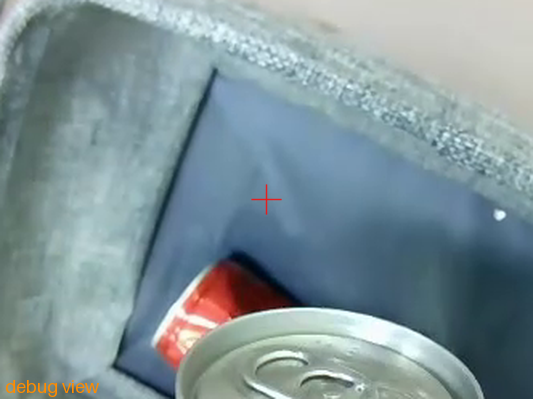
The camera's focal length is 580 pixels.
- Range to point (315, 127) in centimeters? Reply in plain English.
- In camera coordinates, point (315, 127) has a depth of 24.8 centimeters.
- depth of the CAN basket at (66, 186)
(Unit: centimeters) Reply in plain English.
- The camera is separated from the CAN basket at (66, 186) by 23.9 centimeters.
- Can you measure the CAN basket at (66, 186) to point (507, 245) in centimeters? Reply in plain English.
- In the real scene, the CAN basket at (66, 186) and point (507, 245) are separated by 18.8 centimeters, point to point.
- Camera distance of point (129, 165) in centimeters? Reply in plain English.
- As far as I can tell, point (129, 165) is 25.2 centimeters from the camera.
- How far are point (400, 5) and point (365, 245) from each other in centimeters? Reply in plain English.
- The segment joining point (400, 5) and point (365, 245) has a length of 10.5 centimeters.
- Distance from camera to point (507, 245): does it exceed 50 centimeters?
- No.
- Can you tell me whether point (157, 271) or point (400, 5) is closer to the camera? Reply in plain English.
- Comparing point (157, 271) with point (400, 5), the nearer to the camera is point (400, 5).
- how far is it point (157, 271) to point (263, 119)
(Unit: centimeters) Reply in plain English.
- The distance separating point (157, 271) and point (263, 119) is roughly 9.0 centimeters.
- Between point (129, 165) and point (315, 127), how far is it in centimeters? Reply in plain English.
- Measured in 3D, the distance from point (315, 127) to point (129, 165) is 8.2 centimeters.
